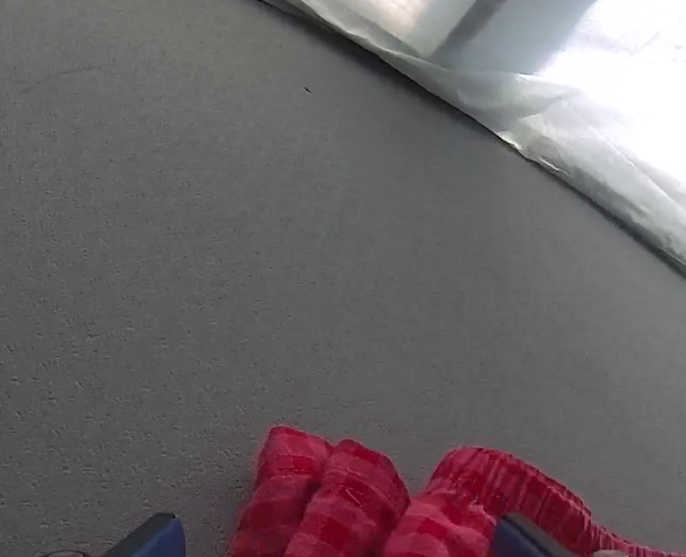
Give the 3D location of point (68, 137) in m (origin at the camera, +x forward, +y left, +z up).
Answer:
(0.266, 0.120, 0.065)

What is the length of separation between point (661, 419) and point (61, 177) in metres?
0.364

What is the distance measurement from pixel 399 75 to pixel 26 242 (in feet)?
0.992

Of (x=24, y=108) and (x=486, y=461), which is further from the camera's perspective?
(x=24, y=108)

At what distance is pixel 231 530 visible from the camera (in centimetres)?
20.1

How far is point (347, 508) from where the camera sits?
185mm

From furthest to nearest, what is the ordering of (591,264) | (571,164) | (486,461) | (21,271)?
(571,164) > (591,264) > (21,271) > (486,461)

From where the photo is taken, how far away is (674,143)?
1.526 feet

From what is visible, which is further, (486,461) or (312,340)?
(312,340)

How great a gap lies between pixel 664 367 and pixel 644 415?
6.6cm

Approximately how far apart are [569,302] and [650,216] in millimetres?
176

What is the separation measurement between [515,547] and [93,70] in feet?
0.951

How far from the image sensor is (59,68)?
0.290m

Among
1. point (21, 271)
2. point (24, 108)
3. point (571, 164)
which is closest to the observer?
point (21, 271)

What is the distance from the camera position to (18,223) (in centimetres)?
22.9

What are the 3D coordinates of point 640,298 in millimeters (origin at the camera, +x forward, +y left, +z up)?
(449, -220, -9)

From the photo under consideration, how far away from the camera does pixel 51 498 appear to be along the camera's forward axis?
0.177m

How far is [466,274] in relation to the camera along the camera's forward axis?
0.349m

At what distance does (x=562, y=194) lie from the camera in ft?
1.553

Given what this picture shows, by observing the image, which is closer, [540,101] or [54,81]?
[54,81]

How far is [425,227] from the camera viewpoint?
0.354 m

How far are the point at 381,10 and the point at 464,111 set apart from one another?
0.094 metres

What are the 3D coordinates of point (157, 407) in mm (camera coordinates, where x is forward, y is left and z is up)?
(214, 64, -43)
